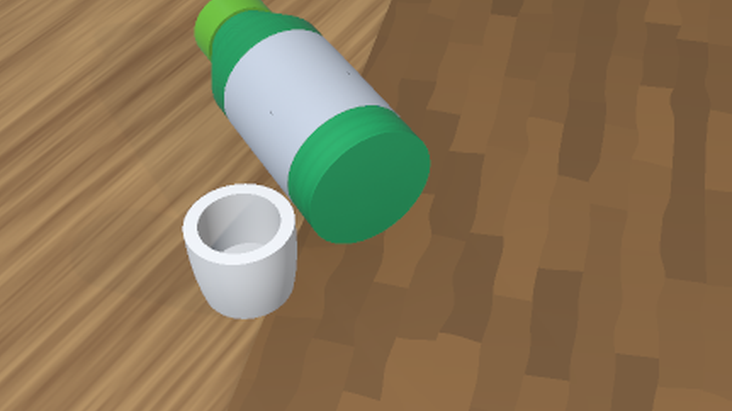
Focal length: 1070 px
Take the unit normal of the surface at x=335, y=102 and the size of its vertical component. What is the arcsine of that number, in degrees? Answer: 88
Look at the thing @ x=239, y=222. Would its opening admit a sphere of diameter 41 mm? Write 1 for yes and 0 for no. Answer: 0
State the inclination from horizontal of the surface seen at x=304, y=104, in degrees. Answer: 22
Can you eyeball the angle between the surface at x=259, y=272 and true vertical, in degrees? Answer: 1
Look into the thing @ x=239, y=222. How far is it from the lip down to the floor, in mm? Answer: 22
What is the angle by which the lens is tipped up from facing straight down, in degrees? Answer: 44
